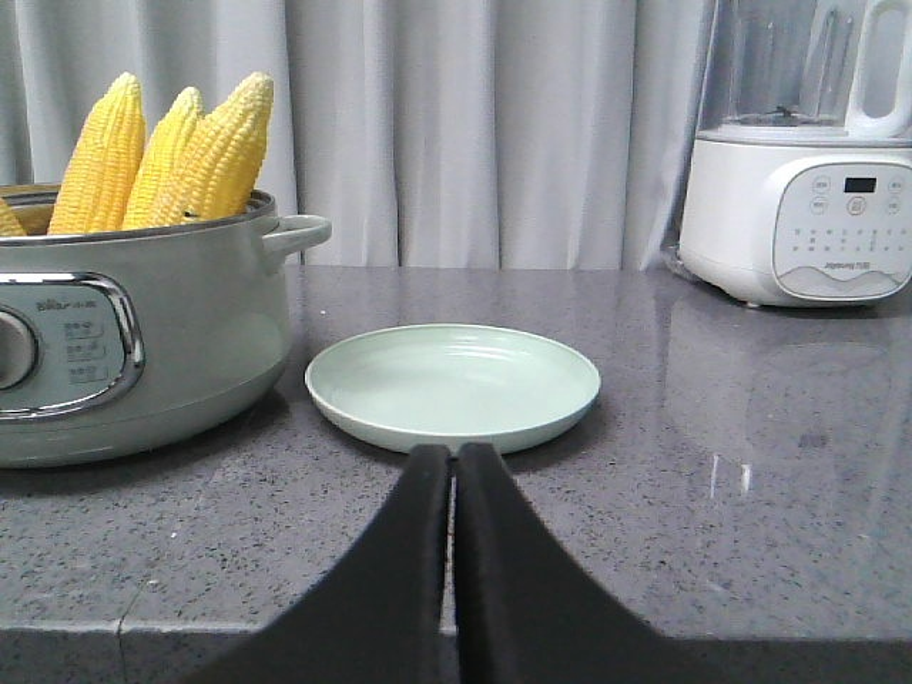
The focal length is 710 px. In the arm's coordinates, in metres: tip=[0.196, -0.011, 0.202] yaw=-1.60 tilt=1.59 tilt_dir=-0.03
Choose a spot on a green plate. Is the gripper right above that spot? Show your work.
Green plate: pixel (453, 382)
Where the gripper would land: below the picture
Offset right in the picture ≈ 0.003 m
Offset up in the picture ≈ 0.355 m
Picture right, in the arm's axes = (cos(yaw), sin(yaw)) = (cos(-1.60), sin(-1.60)) = (-0.029, -1.000)
Picture up, in the arm's axes = (-sin(yaw), cos(yaw)) = (1.000, -0.029)
Move = offset right × picture right + offset up × picture up = 0.003 × (-0.029, -1.000) + 0.355 × (1.000, -0.029) = (0.355, -0.013) m
Target = tip + move = (0.196, -0.011) + (0.355, -0.013) = (0.551, -0.024) m
Length of the move = √(0.355² + (-0.013)²) = 0.355 m
Lined up (within 0.02 m)? 0.355 ≥ 0.02, so no
